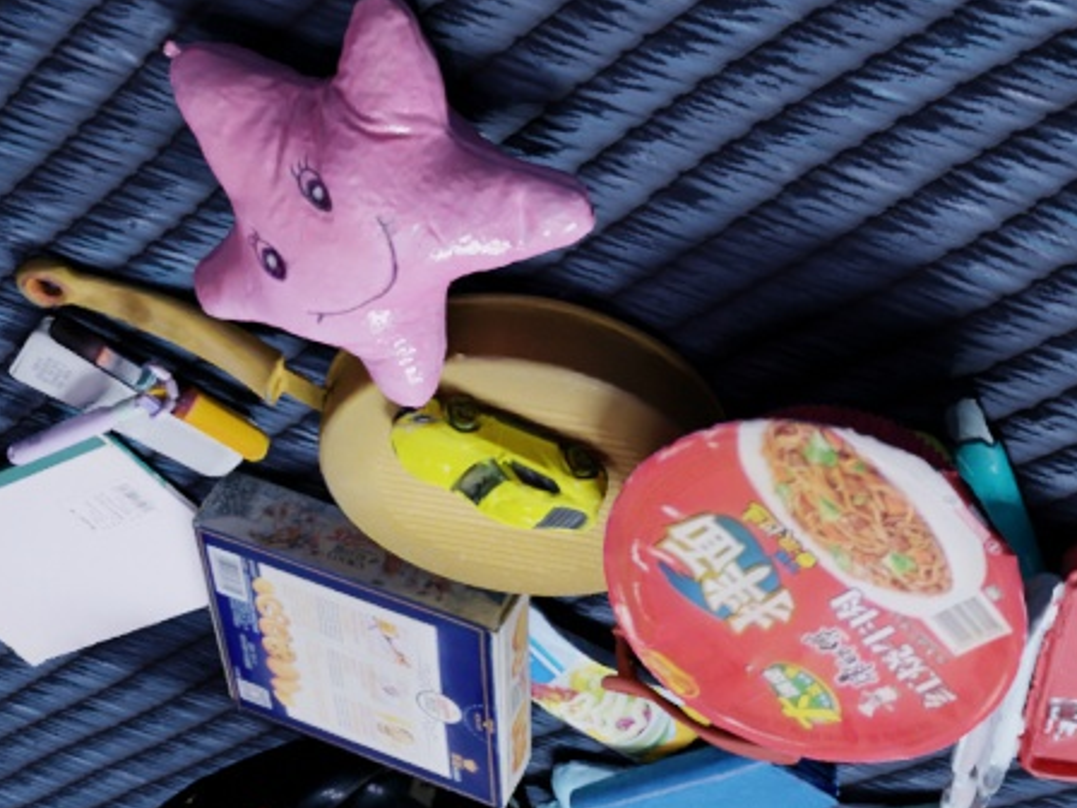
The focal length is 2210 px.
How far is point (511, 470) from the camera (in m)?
0.992
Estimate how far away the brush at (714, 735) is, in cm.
113.6
